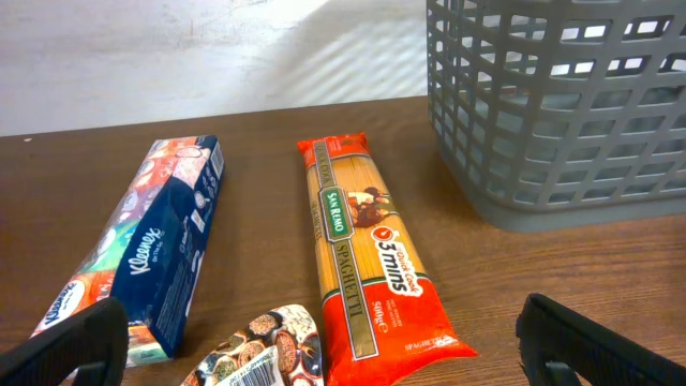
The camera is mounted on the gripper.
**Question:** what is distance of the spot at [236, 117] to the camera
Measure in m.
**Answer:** 0.580m

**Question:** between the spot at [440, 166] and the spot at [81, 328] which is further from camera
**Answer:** The spot at [440, 166]

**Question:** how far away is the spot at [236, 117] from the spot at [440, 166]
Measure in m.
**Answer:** 0.345m

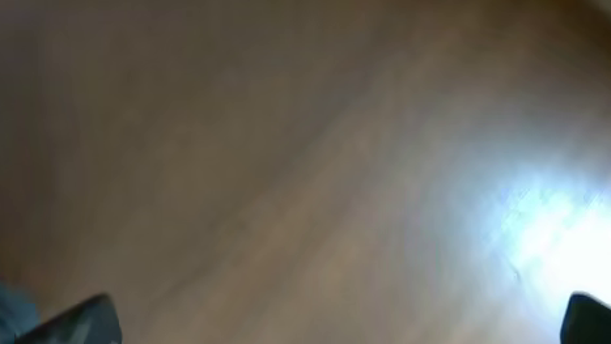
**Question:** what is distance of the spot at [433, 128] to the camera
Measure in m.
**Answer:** 0.386m

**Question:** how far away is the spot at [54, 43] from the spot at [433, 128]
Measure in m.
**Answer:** 0.338m

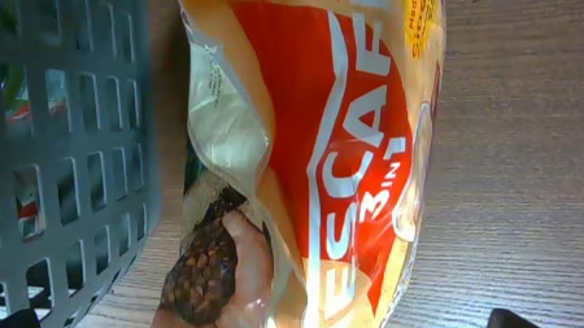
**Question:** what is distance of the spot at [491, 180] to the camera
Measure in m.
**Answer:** 0.258m

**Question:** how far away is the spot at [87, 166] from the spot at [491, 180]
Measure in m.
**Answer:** 0.223m

